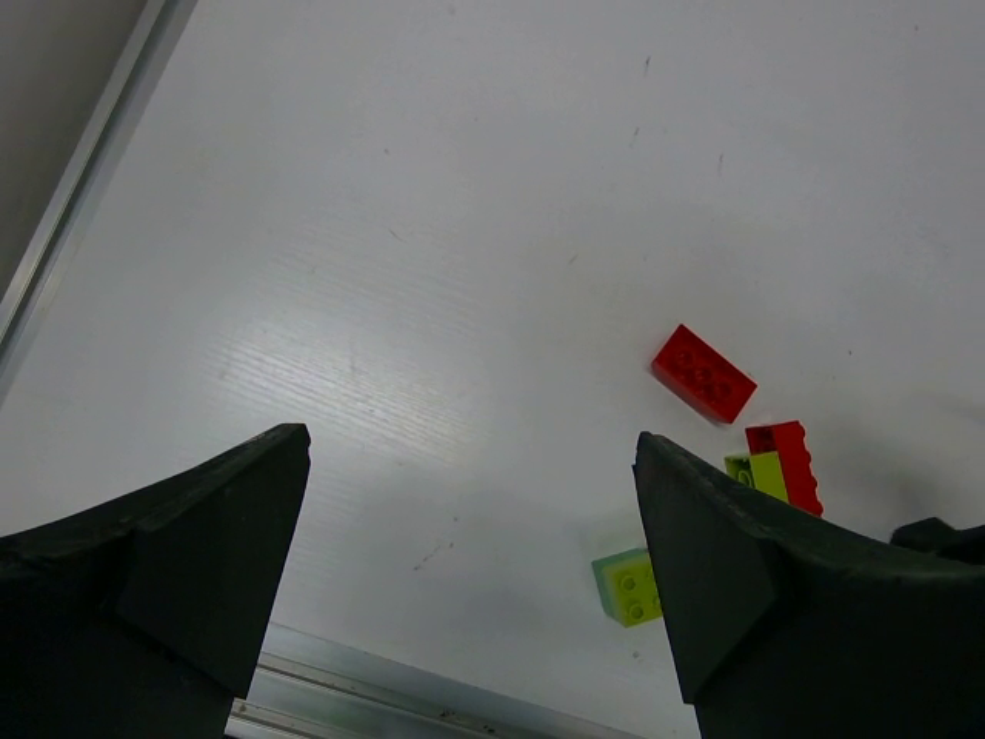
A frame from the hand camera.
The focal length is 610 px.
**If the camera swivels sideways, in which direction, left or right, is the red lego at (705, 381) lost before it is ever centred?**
Left.

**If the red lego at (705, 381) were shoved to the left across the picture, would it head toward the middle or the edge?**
The middle.

